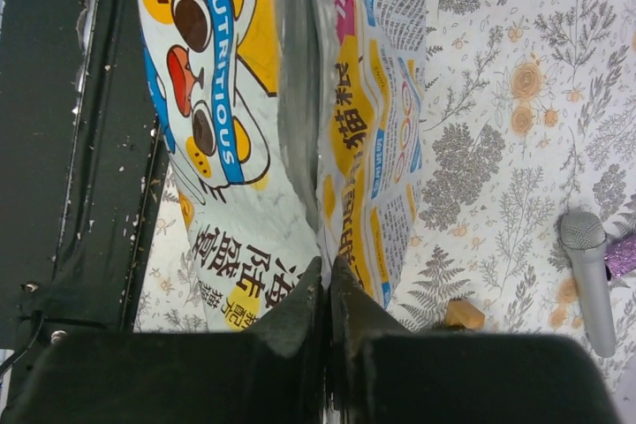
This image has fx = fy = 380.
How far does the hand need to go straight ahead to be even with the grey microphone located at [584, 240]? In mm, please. 182 mm.
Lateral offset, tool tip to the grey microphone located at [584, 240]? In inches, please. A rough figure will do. Right 12 in.
